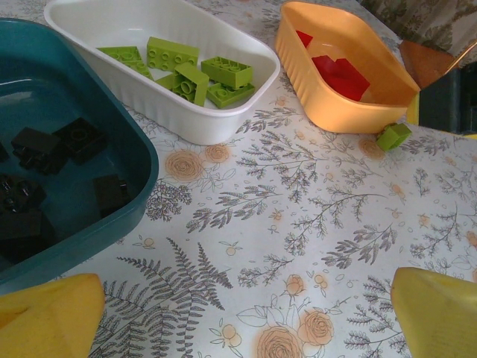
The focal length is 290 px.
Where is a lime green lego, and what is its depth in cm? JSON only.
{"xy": [166, 55], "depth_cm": 36.2}
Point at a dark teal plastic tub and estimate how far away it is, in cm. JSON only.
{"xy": [50, 89], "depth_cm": 31.4}
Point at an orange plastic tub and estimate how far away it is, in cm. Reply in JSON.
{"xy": [341, 35], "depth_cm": 51.2}
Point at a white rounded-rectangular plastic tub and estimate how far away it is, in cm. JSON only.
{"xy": [93, 24], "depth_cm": 35.9}
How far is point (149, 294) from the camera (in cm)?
22.9
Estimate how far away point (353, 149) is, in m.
0.392
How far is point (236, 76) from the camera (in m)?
0.350
